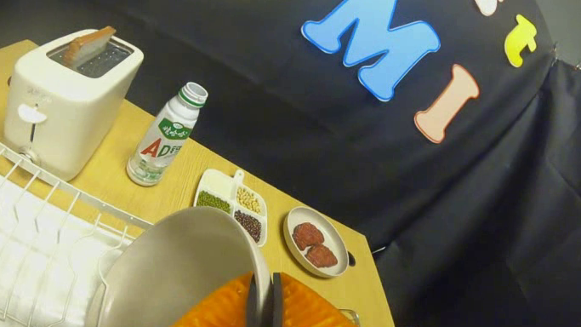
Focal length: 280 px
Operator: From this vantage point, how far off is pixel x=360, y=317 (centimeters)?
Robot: That's 51.3 centimeters.
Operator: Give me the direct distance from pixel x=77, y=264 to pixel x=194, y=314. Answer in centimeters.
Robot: Approximately 25.4 centimeters.
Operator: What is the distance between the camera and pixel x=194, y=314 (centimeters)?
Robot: 9.2 centimeters or so.
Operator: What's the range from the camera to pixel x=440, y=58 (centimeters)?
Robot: 71.3 centimeters, roughly.
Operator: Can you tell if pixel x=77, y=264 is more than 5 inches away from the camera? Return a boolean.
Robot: True
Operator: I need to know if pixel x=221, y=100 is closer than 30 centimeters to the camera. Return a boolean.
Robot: False
